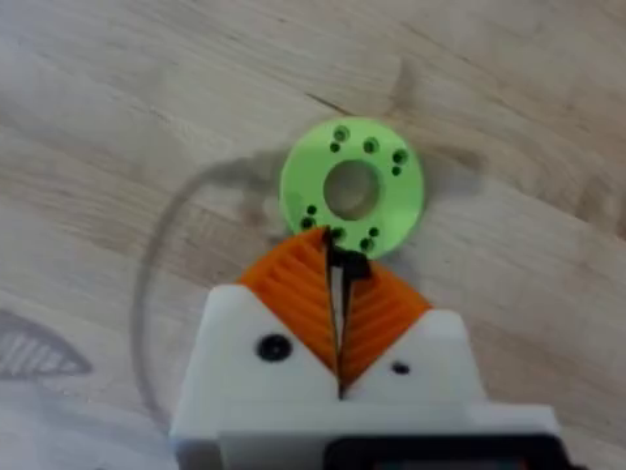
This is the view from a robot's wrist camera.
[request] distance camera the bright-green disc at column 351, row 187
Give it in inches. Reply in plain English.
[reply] The bright-green disc at column 351, row 187 lies at roughly 12 inches from the camera.
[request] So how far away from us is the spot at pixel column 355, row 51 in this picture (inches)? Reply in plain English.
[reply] The spot at pixel column 355, row 51 has a depth from the camera of 12 inches.
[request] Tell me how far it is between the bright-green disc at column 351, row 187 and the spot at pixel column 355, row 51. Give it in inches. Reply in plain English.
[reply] The distance from the bright-green disc at column 351, row 187 to the spot at pixel column 355, row 51 is 3 inches.
